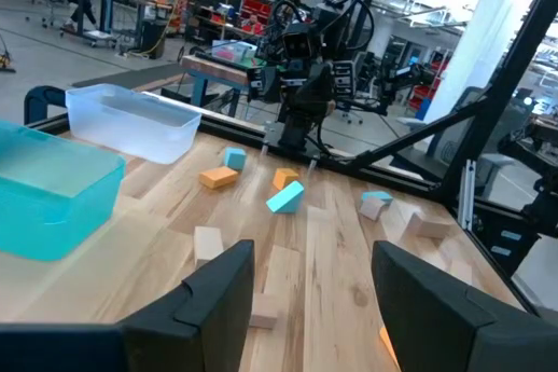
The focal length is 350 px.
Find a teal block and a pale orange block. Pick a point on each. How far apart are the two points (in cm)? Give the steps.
Teal block: pixel (283, 203), depth ≈ 51.5 cm
Pale orange block: pixel (265, 303), depth ≈ 32.7 cm
Offset in the image plane ≈ 9.2 cm
Depth offset = 51.5 - 32.7 = 18.8 cm
Total distance = sqrt(offset in the image plane^2 + depth offset^2) = sqrt(9.2^2 + 18.8^2) = 20.9 cm
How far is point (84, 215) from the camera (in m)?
0.325
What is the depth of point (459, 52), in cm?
350.5
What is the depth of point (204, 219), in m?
0.445
